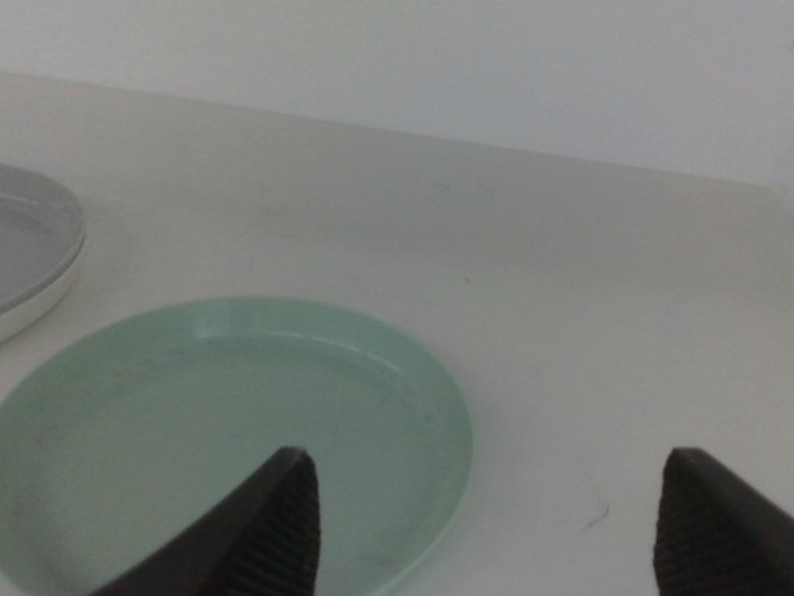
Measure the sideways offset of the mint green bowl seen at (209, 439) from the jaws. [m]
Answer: 0.111 meters to the left
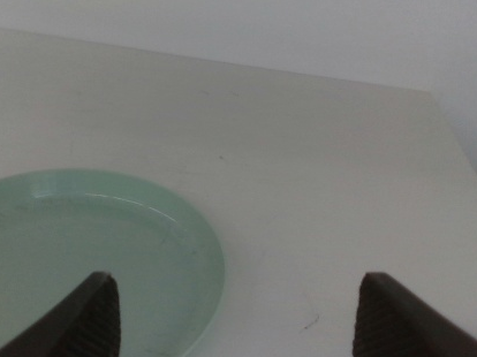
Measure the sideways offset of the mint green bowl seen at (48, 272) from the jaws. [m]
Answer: 0.107 meters to the left
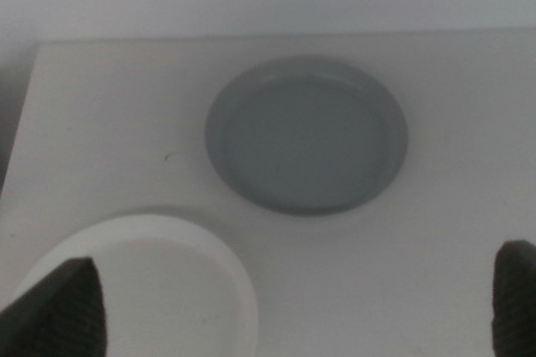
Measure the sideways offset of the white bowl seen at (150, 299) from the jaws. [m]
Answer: 0.108 meters to the left
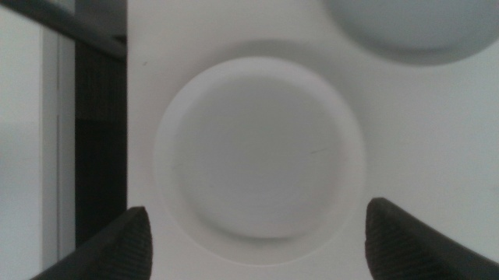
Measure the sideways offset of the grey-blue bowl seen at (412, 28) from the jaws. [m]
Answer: 0.145 meters to the right
